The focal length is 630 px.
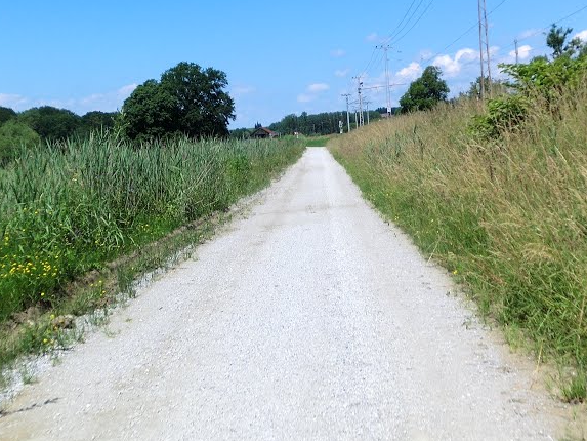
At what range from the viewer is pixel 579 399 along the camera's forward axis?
4.21 m

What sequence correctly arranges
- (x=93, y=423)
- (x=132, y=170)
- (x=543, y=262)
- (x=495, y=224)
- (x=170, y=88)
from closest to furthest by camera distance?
1. (x=93, y=423)
2. (x=543, y=262)
3. (x=495, y=224)
4. (x=132, y=170)
5. (x=170, y=88)

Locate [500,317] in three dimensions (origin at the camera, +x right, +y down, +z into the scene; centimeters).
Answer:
(185, 85, 595)

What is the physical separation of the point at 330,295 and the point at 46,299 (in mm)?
3300

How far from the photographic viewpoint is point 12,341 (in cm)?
579

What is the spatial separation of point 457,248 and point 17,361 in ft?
18.5

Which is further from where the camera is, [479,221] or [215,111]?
[215,111]

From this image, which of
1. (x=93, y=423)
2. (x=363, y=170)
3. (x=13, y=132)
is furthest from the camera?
(x=363, y=170)

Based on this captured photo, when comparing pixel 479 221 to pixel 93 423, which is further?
pixel 479 221

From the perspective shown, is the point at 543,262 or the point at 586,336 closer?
the point at 586,336

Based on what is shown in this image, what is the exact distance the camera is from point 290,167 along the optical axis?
40.6 m

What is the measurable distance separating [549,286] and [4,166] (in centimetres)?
797

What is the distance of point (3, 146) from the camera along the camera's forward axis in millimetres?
10003

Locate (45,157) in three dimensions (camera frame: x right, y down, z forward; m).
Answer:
(-4.22, -1.07, 10.37)

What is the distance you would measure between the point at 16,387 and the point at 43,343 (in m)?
1.00

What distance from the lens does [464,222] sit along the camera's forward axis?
889 cm

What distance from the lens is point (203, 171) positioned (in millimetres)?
17126

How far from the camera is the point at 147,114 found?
43605 millimetres

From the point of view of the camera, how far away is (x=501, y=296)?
247 inches

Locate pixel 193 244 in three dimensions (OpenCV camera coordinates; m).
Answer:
(-1.85, 0.43, 11.48)

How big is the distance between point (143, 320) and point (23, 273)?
1.60 m

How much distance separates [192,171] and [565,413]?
1327 centimetres

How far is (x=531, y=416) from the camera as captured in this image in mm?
4034
